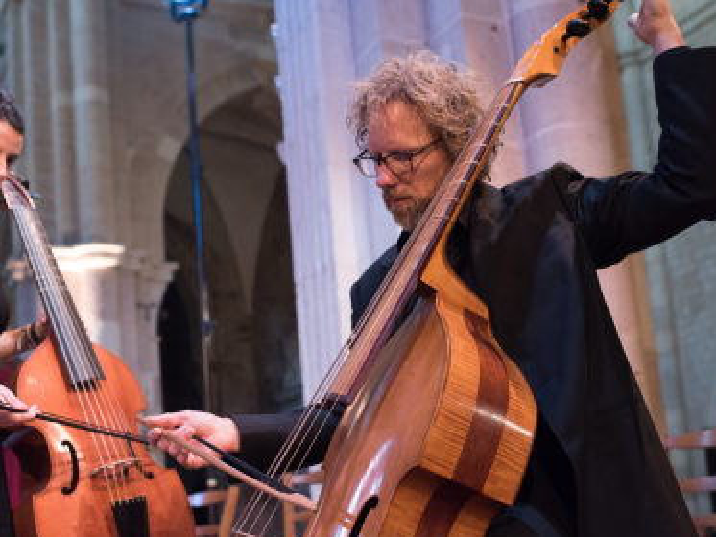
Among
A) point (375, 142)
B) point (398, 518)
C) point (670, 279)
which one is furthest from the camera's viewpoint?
point (670, 279)

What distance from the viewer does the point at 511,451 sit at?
158 centimetres

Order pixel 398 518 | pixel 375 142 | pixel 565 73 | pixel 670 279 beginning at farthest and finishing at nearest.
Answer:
pixel 670 279 → pixel 565 73 → pixel 375 142 → pixel 398 518

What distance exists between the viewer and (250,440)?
1989 millimetres

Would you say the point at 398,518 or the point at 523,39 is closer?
the point at 398,518

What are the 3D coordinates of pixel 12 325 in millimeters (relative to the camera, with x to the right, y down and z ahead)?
(-4270, 701, 12348)

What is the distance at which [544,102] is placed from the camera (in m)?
4.03

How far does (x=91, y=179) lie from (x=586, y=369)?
33.2 ft

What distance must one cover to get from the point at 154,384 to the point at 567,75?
27.4ft

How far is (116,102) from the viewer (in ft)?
39.6

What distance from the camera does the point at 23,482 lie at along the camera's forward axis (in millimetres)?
2310

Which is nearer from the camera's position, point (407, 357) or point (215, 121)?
point (407, 357)

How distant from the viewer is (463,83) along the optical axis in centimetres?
217

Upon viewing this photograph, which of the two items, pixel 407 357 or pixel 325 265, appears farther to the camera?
pixel 325 265

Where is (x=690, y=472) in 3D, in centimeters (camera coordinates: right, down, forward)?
(402, 248, 1257)

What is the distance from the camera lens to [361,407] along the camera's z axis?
71.5 inches

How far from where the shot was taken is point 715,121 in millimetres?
1773

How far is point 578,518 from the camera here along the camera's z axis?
1722 mm

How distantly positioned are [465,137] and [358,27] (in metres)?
2.70

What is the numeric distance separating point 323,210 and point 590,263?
2756 millimetres

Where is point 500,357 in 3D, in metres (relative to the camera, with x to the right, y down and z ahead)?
(0.23, 0.15, 1.68)

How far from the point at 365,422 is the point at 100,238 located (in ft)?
32.0

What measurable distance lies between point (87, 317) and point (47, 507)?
8954mm
